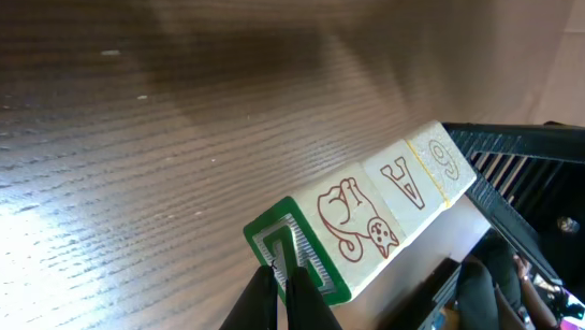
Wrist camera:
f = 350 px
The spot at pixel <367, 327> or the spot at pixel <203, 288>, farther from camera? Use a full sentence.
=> As for the spot at pixel <367, 327> and the spot at pixel <203, 288>, the farther away is the spot at pixel <367, 327>.
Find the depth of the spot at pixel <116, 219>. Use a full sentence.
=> The depth at the spot at pixel <116, 219> is 13 cm.
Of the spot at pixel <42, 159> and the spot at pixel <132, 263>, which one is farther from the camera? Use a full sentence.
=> Looking at the spot at pixel <132, 263> and the spot at pixel <42, 159>, the one further back is the spot at pixel <132, 263>.
